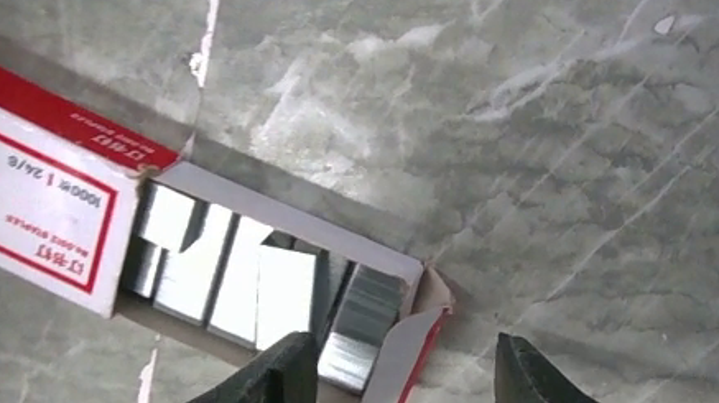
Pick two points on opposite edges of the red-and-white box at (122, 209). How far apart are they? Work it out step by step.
Actual size ≈ 4.0 cm
Edges: (79, 303), (155, 141)
Apparent size = sqrt((155 - 79)^2 + (303 - 141)^2) = 179 px
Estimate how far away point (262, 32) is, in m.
0.143
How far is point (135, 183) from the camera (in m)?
0.143
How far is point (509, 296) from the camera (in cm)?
16.0
